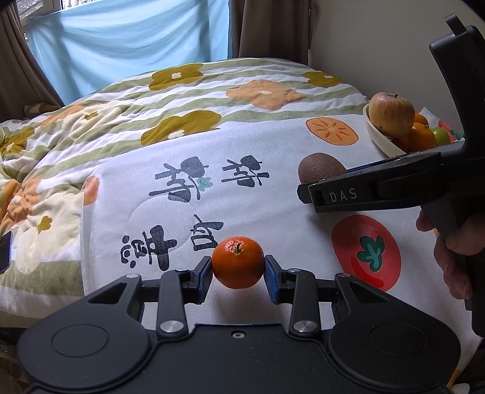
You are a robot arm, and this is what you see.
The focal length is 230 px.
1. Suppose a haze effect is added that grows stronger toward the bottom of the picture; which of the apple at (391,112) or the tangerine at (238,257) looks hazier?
The tangerine
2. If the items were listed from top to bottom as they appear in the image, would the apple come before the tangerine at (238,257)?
Yes
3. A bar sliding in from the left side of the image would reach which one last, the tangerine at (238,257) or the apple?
The apple
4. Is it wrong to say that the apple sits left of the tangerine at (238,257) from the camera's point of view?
Yes
